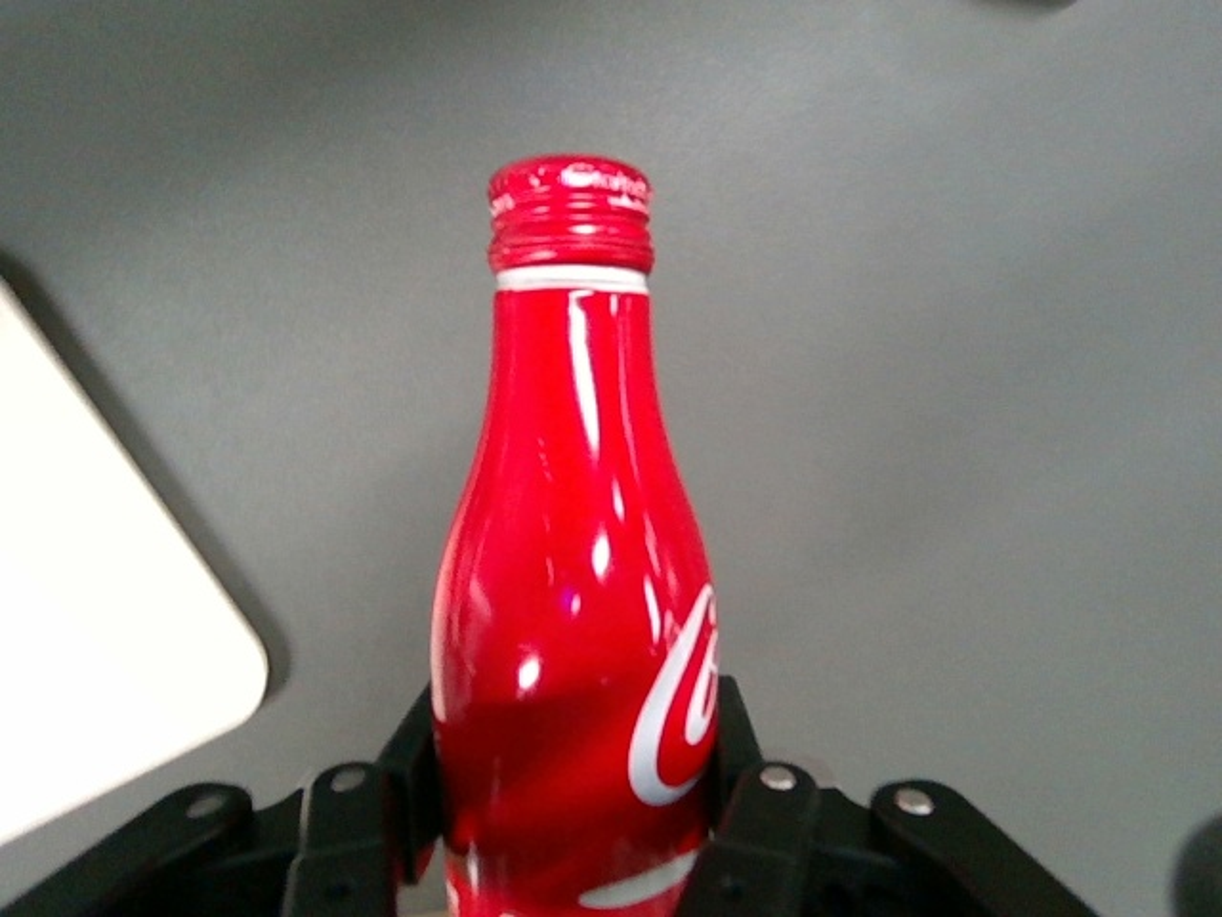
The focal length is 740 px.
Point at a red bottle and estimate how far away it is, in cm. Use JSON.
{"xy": [575, 612], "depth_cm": 11.2}
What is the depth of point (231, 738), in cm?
40.0
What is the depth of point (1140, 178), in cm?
36.7
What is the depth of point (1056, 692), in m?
0.436
